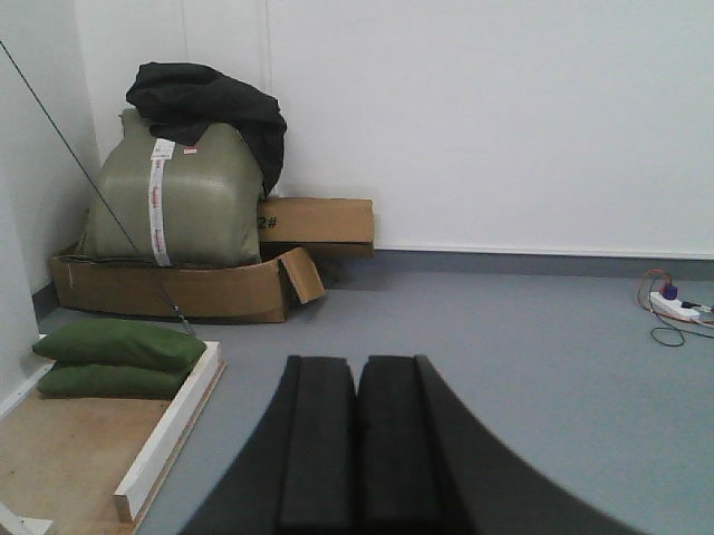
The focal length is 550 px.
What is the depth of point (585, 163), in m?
2.270
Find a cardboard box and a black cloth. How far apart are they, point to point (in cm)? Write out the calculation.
Cardboard box: at (333, 227), depth ≈ 215.2 cm
Black cloth: at (184, 97), depth ≈ 199.9 cm
Gap across the image ≈ 70.2 cm
Depth gap = 215.2 - 199.9 = 15.3 cm
Distance = √(gap across the image² + depth gap²) = √(70.2² + 15.3²) = 71.8 cm
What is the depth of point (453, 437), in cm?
9.7
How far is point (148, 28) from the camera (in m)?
2.223
